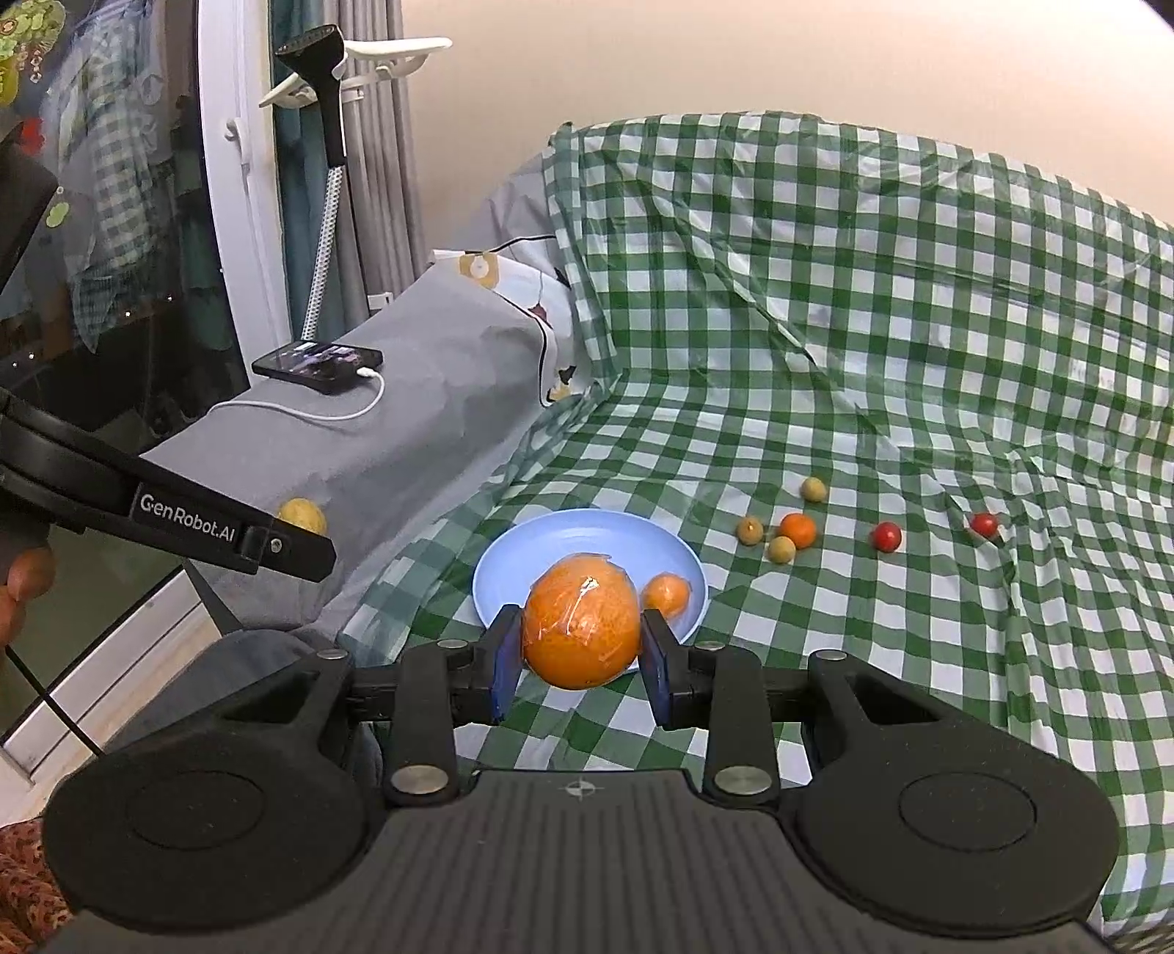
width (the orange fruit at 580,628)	29 mm
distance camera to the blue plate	483 mm
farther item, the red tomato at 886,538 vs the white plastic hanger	the white plastic hanger
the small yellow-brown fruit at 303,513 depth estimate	204 mm
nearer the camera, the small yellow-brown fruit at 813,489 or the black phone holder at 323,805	the black phone holder
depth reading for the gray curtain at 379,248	950 mm
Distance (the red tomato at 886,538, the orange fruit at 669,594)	248 mm
